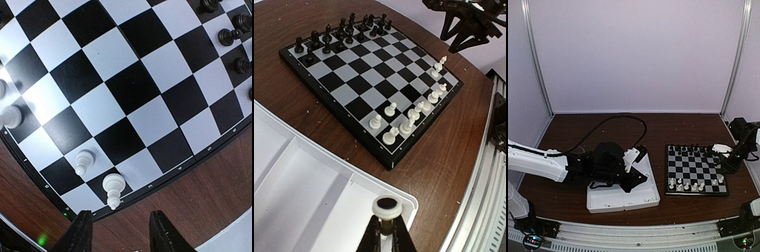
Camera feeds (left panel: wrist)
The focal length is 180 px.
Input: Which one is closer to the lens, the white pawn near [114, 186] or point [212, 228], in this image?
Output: the white pawn near [114, 186]
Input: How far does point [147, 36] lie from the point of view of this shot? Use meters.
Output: 0.12 m
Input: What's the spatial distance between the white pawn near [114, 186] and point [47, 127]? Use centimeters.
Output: 7 cm
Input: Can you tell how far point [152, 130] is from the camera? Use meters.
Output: 0.14 m
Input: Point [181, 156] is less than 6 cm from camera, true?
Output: no
